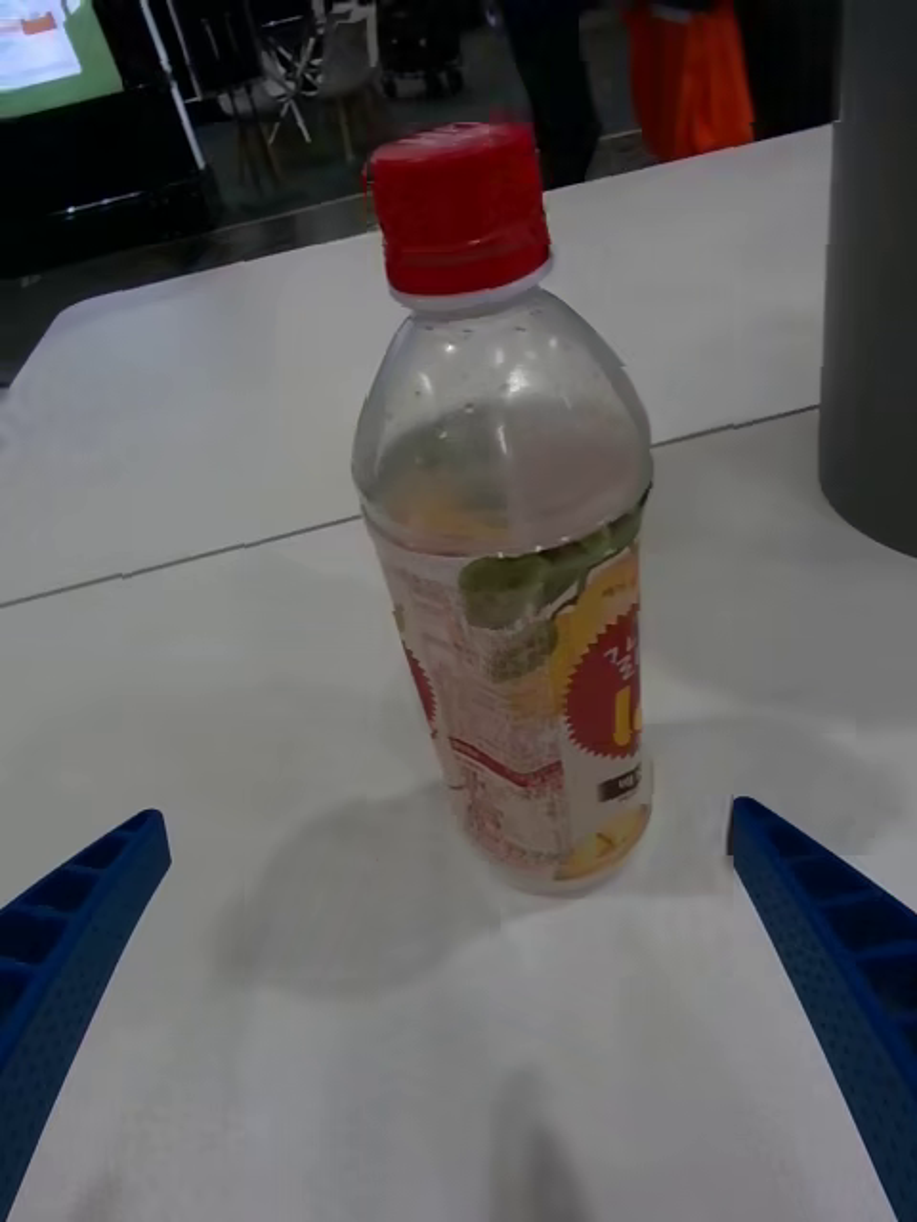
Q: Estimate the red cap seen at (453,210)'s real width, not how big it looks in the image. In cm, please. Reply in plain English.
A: The red cap seen at (453,210) has a width of 3.0 centimeters.
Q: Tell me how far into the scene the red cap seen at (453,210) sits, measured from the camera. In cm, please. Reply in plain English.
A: The camera sees the red cap seen at (453,210) at a depth of 12.8 centimeters.
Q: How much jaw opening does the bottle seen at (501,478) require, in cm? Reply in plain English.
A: To fit around the bottle seen at (501,478), the fingers should spread 6.0 centimeters.
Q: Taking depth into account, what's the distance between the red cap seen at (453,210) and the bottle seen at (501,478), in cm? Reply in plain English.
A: The vector from the red cap seen at (453,210) to the bottle seen at (501,478) has a length of 4.8 centimeters.
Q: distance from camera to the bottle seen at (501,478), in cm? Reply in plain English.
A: The estimated depth of the bottle seen at (501,478) from the camera is 14.8 centimeters.
